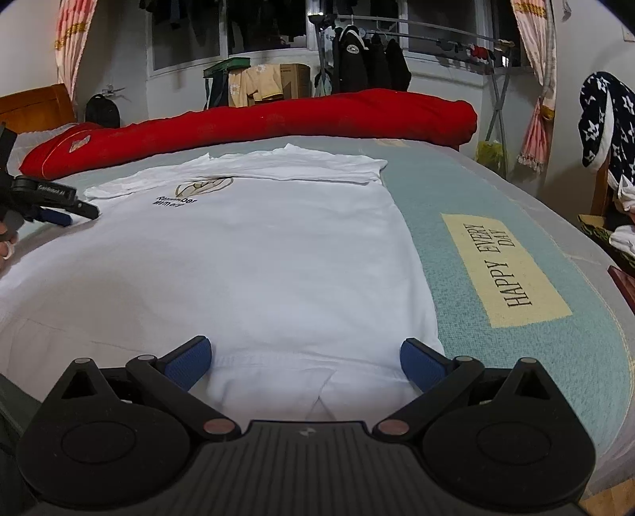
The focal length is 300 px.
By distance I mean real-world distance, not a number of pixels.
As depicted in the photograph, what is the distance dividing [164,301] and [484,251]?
243 mm

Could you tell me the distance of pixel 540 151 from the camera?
1.319 meters

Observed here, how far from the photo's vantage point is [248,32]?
193.7cm

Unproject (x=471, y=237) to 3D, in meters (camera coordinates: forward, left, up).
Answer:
(0.233, -0.143, 0.031)

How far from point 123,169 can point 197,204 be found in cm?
55.6

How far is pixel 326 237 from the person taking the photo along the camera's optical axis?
23.2cm

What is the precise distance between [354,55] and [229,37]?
146.8 cm

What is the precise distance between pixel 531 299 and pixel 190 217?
0.301 m

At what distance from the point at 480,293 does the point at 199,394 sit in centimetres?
17.4

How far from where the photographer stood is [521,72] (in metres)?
1.324

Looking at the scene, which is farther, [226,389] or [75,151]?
[75,151]

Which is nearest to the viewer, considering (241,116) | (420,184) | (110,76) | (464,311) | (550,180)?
(464,311)

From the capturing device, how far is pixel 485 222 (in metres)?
0.259

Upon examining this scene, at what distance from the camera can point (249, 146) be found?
0.671 metres

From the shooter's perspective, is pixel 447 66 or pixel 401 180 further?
pixel 447 66

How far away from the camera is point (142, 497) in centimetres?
3.3

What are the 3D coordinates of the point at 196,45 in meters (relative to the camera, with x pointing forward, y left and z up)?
(1.935, 1.018, 2.054)

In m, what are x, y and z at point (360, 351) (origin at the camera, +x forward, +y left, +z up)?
(0.138, -0.024, -0.038)

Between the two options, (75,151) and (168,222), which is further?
(75,151)

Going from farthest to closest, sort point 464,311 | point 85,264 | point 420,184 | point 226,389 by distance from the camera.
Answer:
1. point 420,184
2. point 85,264
3. point 464,311
4. point 226,389

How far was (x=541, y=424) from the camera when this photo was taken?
4.5 centimetres

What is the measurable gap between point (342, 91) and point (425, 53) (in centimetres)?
130.3

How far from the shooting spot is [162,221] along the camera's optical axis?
0.883ft
